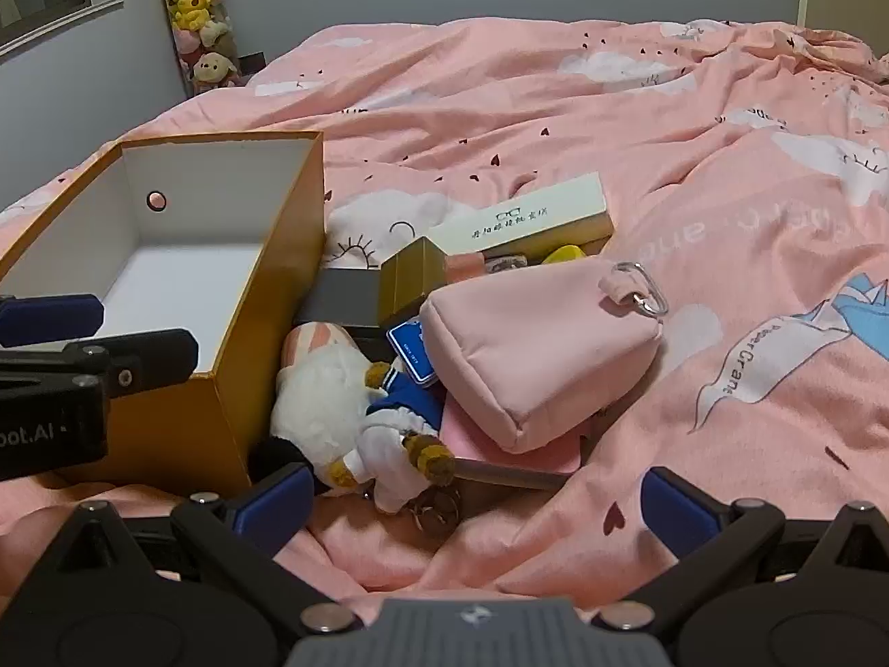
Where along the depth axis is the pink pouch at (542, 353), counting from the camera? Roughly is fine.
23 centimeters

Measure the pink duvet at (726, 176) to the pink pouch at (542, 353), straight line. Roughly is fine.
23 centimeters

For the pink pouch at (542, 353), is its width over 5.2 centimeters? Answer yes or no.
yes

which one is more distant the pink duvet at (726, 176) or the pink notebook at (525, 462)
the pink duvet

